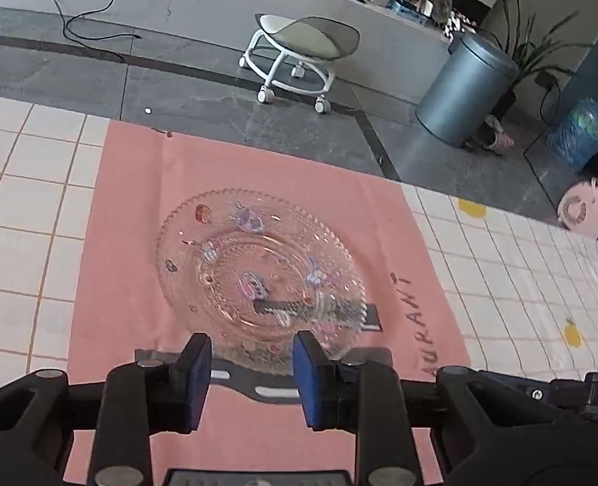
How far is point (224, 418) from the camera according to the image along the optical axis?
0.797 feet

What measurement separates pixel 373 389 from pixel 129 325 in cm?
19.9

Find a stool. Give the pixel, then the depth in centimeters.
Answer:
(299, 53), 123.7 centimeters

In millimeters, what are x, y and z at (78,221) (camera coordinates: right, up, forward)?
(-146, 14, 284)

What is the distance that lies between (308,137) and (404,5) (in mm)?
765

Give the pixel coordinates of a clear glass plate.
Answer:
[262,281]

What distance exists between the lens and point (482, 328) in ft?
1.283

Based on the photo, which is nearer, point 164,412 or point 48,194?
point 164,412

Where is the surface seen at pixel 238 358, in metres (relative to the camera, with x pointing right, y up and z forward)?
(-0.036, -0.069, 0.272)

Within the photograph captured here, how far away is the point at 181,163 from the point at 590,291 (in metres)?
0.550

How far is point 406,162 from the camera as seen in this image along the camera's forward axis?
4.728 feet

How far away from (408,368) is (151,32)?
138.0cm

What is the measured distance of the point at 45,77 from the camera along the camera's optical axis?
0.993 m

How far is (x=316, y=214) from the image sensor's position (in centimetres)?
39.4

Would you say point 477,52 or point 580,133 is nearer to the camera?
point 477,52

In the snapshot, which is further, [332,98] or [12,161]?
[332,98]

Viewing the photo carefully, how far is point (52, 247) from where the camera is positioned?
10.34 inches

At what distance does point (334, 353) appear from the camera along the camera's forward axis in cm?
30.4

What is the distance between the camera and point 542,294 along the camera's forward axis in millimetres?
483

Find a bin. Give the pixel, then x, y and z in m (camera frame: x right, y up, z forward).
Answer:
(467, 97), at (0.623, 0.522, 1.559)
